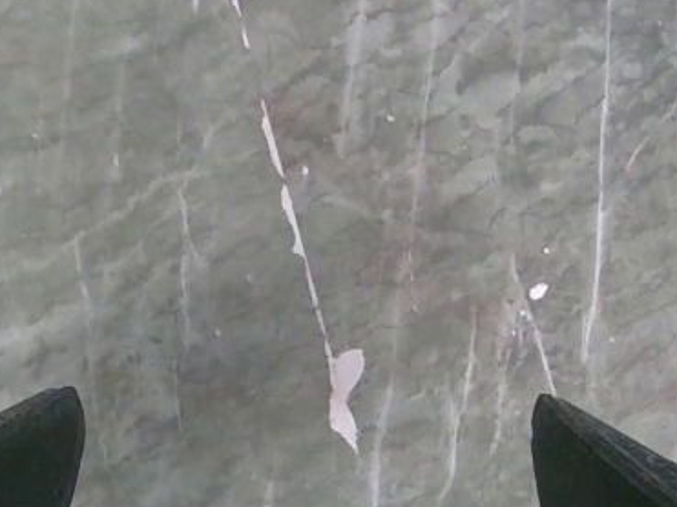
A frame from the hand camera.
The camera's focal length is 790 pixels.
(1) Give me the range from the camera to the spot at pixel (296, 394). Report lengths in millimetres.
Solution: 247mm
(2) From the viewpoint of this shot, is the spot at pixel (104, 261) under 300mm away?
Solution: yes
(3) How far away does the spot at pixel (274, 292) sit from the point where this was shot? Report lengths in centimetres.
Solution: 24.8cm
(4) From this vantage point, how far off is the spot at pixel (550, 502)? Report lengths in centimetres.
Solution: 13.5cm
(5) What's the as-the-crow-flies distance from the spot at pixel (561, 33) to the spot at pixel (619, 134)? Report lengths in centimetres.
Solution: 4.4cm
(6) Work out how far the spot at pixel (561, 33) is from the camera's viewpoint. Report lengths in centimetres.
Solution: 30.1cm
